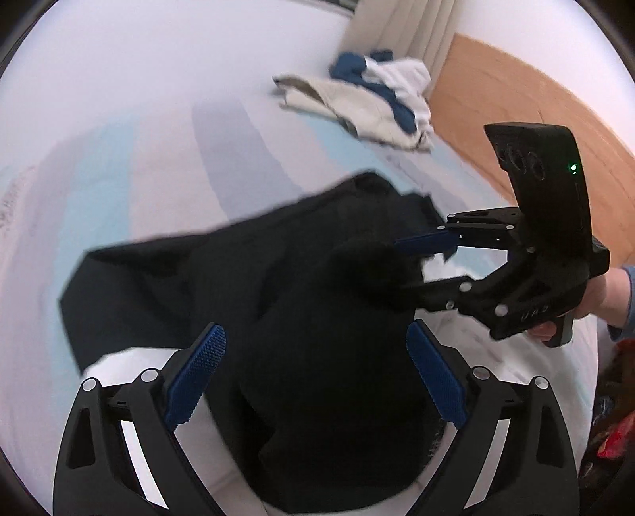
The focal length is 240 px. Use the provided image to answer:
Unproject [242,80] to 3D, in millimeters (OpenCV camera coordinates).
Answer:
(-235, -565, 583)

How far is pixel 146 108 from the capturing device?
476 mm

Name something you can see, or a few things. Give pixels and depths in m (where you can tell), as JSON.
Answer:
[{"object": "large black garment", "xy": [254, 285], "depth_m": 0.201}, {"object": "pale striped bed sheet", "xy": [131, 170], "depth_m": 0.340}, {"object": "wooden headboard", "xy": [516, 99]}]

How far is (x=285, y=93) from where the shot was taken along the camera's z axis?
0.634 m

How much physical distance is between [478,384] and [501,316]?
0.202ft

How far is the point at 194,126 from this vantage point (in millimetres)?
466

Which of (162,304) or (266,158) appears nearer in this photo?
(162,304)

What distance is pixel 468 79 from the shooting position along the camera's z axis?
64.9 cm

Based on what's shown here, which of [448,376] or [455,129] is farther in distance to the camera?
[455,129]

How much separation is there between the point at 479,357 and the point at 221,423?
289 mm

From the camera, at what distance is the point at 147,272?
0.715ft

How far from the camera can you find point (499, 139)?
0.107m

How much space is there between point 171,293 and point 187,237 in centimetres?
6.5

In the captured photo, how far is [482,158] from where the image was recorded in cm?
75.1

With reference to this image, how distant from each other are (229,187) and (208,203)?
0.174 feet

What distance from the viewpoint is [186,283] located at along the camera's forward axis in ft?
0.729

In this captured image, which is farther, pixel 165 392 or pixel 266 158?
pixel 266 158

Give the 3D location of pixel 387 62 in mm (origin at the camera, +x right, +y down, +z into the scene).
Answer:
(264, -745, 660)
